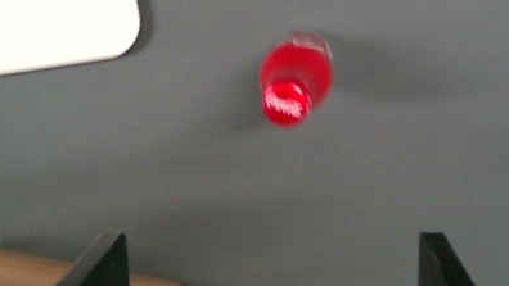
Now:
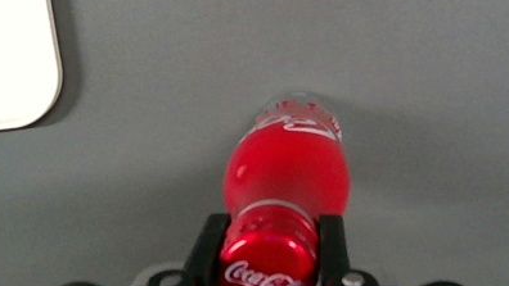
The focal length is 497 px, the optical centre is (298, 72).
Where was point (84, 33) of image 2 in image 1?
out of view
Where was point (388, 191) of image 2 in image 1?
[365, 93]
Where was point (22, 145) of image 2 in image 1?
[115, 70]
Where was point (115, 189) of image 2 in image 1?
[179, 97]
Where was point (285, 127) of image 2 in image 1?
[294, 45]
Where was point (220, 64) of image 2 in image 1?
[248, 10]
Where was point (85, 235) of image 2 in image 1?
[160, 129]
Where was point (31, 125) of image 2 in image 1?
[121, 55]
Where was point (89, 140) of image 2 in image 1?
[160, 64]
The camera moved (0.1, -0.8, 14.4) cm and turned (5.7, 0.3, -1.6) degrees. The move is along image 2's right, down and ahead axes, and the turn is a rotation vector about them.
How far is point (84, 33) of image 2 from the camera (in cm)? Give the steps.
Match in image 1: out of view, so can't triangulate
Depth by eye ≈ 30.5 cm
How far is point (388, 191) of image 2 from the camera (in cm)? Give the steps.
Match in image 1: (365, 93)
Lens distortion: small
Without the rotation = (365, 93) rotated by (-5.7, -0.3, 1.6) degrees = (362, 145)
Shift in y = 145 - 191 = -46 px
Pixels from centre = 145 - 72 = 73 px
Depth = (focal length * move down - pixels from centre * move ahead) / shift = (497 * (-0.8) - 73 * 14.4) / (-46) = (-397.6 - 1051.2) / (-46) = -1448.8 / (-46) = 31.5 cm
